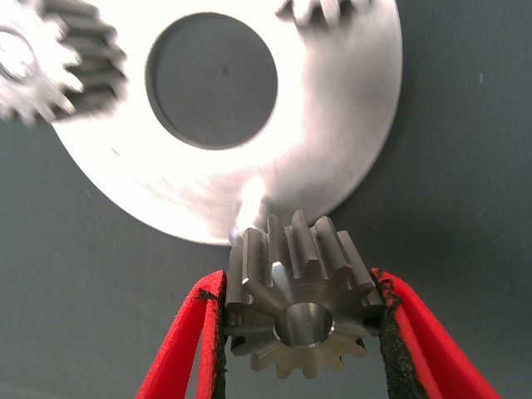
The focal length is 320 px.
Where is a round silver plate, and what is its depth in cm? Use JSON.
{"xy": [322, 137], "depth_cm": 13.1}
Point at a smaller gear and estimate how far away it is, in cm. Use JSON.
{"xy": [303, 298], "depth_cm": 8.0}
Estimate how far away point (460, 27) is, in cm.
11.7
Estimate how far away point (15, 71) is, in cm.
10.1
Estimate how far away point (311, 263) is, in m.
0.076
